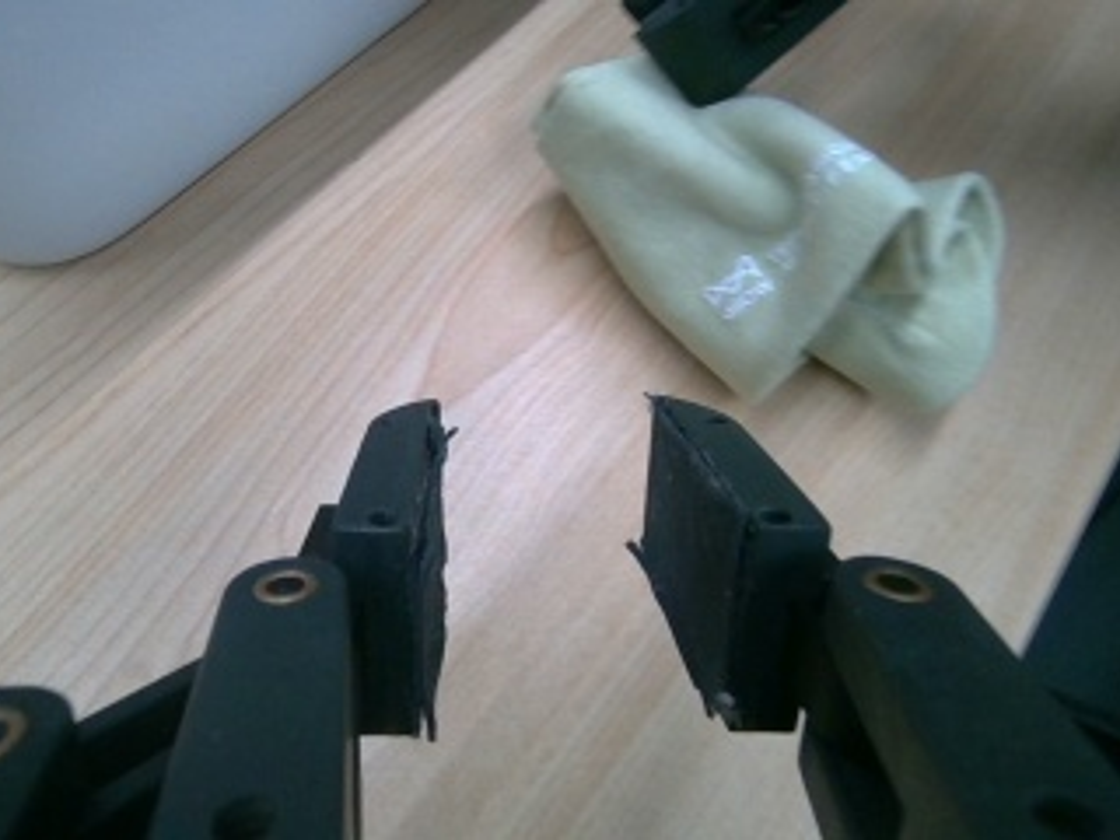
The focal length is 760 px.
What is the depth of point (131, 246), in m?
0.19
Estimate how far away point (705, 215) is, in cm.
17.2
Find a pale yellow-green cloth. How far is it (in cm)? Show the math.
Location: (792, 253)
Edge pixels: (555, 171), (991, 335)
Size in the image = √((991 - 555)² + (335 - 171)²) = 466 px
Physical size ≈ 10.4 cm
Distance = focal length · physical size / size in the image = 760 · 10.4 / 466 = 17.0 cm
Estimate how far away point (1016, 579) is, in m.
0.16
